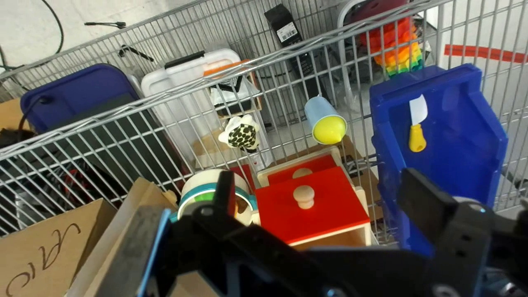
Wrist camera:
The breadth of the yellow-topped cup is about 41 mm.
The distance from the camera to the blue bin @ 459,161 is 460 mm.
